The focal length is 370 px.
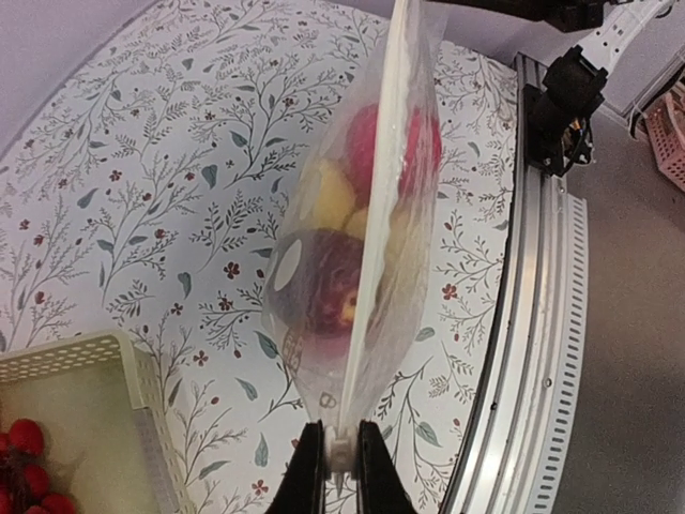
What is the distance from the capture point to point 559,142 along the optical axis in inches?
19.10

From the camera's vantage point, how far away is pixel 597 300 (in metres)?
0.396

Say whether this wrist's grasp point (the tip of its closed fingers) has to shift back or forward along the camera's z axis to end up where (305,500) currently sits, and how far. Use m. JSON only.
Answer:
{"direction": "back", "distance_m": 0.035}

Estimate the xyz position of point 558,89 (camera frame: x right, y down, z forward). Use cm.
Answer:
(30.2, -22.4, 40.6)

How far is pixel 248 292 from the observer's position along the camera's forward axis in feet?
1.147

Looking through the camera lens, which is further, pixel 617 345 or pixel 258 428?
pixel 617 345

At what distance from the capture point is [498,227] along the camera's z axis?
1.369 feet

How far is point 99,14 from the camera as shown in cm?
45.9

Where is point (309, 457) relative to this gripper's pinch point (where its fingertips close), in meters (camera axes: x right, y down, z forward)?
(-0.007, -0.005, -0.020)

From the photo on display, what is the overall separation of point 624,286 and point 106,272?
662 mm

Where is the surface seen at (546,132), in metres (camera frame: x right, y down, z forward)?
(0.320, -0.185, 0.481)

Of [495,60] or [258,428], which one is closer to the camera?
[258,428]

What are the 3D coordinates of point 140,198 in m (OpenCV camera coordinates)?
(-0.228, -0.061, 0.375)

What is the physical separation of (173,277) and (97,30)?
520 mm

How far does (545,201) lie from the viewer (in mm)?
446

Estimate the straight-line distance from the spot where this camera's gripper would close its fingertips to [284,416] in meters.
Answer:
0.240

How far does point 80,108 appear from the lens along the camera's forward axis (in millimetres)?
420

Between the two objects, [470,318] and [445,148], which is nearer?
[470,318]

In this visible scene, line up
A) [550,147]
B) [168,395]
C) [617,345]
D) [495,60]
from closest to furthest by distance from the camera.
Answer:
[168,395] < [617,345] < [550,147] < [495,60]

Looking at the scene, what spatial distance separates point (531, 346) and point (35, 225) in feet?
1.987

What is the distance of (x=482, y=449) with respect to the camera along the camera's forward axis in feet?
1.020

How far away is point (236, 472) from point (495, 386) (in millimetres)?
269

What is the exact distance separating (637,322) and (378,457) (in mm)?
524

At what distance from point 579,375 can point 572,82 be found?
0.375m

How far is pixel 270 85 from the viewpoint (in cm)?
46.7

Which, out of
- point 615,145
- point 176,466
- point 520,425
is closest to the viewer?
point 176,466

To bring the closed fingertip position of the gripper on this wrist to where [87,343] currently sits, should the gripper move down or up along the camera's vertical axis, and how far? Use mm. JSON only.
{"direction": "down", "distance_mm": 20}
